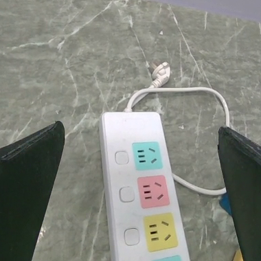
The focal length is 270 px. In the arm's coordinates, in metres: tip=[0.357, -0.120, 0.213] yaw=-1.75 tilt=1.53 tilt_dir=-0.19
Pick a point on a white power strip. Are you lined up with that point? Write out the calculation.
White power strip: pixel (114, 132)
Where the gripper would land if it went straight down: (86, 215)
Error right in the image ≈ 0.014 m
Error up in the image ≈ 0.087 m
Image right, in the arm's axes = (cos(yaw), sin(yaw)) = (cos(-1.75), sin(-1.75)) = (-0.178, -0.984)
Image up, in the arm's axes = (-sin(yaw), cos(yaw)) = (0.984, -0.178)
Move = error right · image right + error up · image up = 0.014 · (-0.178, -0.984) + 0.087 · (0.984, -0.178) = (0.083, -0.029) m
Target = tip + move = (0.357, -0.120) + (0.083, -0.029) = (0.440, -0.149) m
Distance to move = √(0.083² + (-0.029)²) = 0.088 m
Lined up (within 0.02 m)? 0.088 ≥ 0.02, so no
